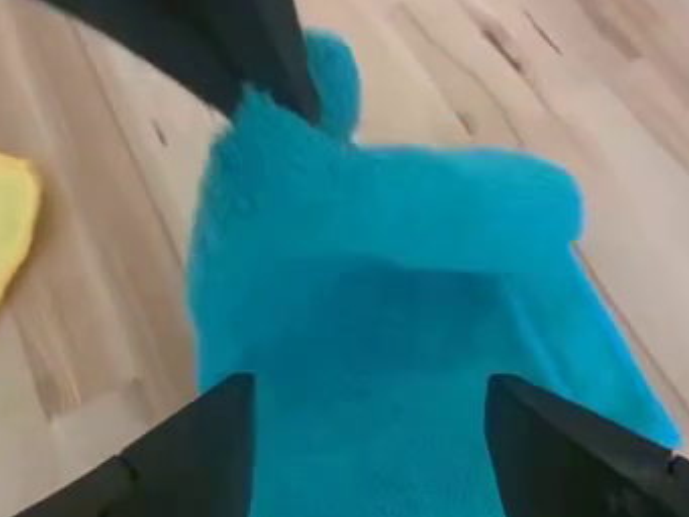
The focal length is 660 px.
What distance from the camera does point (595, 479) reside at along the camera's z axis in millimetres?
73

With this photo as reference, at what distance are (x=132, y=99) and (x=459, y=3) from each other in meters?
0.167

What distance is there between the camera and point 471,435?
243 millimetres

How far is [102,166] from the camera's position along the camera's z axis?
30.9 centimetres

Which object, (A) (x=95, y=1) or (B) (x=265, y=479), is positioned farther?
(B) (x=265, y=479)

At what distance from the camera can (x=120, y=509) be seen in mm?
60

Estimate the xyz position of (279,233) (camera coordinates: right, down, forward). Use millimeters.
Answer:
(-14, -5, 143)

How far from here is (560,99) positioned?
0.990 feet

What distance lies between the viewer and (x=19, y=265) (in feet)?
0.953

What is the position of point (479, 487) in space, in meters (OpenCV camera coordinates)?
(0.049, 0.083, 0.237)

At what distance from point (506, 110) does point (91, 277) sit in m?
0.200

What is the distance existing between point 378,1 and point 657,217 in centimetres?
16.7

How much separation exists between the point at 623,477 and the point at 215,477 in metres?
0.045

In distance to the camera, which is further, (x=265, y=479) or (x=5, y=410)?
(x=5, y=410)

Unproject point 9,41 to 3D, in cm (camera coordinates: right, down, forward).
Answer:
(-17.9, -11.6, 34.4)

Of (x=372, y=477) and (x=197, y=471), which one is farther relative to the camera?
(x=372, y=477)

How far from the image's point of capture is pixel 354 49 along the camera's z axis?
323 mm

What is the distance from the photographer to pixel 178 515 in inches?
2.46

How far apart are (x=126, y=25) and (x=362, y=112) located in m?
0.191

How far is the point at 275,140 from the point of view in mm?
135

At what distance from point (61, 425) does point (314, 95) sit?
195mm

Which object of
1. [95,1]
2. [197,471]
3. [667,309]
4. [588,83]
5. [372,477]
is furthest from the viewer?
[588,83]

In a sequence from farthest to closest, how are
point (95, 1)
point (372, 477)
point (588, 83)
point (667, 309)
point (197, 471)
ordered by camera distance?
point (588, 83) → point (667, 309) → point (372, 477) → point (95, 1) → point (197, 471)
